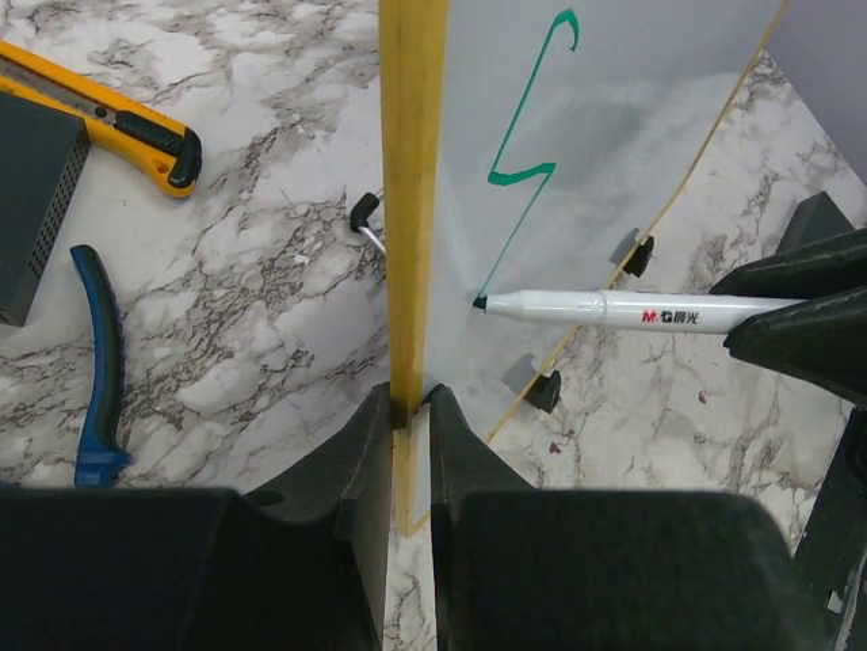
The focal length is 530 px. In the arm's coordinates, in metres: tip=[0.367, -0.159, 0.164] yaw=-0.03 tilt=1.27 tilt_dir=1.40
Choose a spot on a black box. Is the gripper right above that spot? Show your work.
Black box: at (44, 141)
Going straight down, the gripper lands at: (413, 399)
Offset right in the image ≈ -0.140 m
Offset up in the image ≈ 0.133 m
Image right, in the arm's axes = (cos(yaw), sin(yaw)) = (cos(-0.03), sin(-0.03)) = (1.000, -0.030)
Image up, in the arm's axes = (-sin(yaw), cos(yaw)) = (0.030, 1.000)
Move = offset right · image right + offset up · image up = -0.140 · (1.000, -0.030) + 0.133 · (0.030, 1.000) = (-0.136, 0.137) m
Goal = tip + move = (0.367, -0.159) + (-0.136, 0.137) = (0.231, -0.022) m
Length of the move = √((-0.136)² + 0.137²) = 0.193 m
Lined up (within 0.02 m)? 0.193 ≥ 0.02, so no
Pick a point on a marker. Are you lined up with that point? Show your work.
Marker: at (621, 311)
Going straight down, the gripper lands at: (413, 399)
Offset right in the image ≈ 0.037 m
Offset up in the image ≈ 0.016 m
Image right, in the arm's axes = (cos(yaw), sin(yaw)) = (cos(-0.03), sin(-0.03)) = (1.000, -0.030)
Image up, in the arm's axes = (-sin(yaw), cos(yaw)) = (0.030, 1.000)
Move = offset right · image right + offset up · image up = 0.037 · (1.000, -0.030) + 0.016 · (0.030, 1.000) = (0.037, 0.015) m
Goal = tip + move = (0.367, -0.159) + (0.037, 0.015) = (0.404, -0.144) m
Length of the move = √(0.037² + 0.015²) = 0.040 m
Lined up (within 0.02 m)? 0.040 ≥ 0.02, so no
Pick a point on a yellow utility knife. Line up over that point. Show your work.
Yellow utility knife: at (130, 129)
Going straight down, the gripper lands at: (413, 399)
Offset right in the image ≈ -0.109 m
Offset up in the image ≈ 0.153 m
Image right, in the arm's axes = (cos(yaw), sin(yaw)) = (cos(-0.03), sin(-0.03)) = (1.000, -0.030)
Image up, in the arm's axes = (-sin(yaw), cos(yaw)) = (0.030, 1.000)
Move = offset right · image right + offset up · image up = -0.109 · (1.000, -0.030) + 0.153 · (0.030, 1.000) = (-0.104, 0.156) m
Goal = tip + move = (0.367, -0.159) + (-0.104, 0.156) = (0.263, -0.003) m
Length of the move = √((-0.104)² + 0.156²) = 0.187 m
Lined up already (within 0.02 m)? 0.187 ≥ 0.02, so no
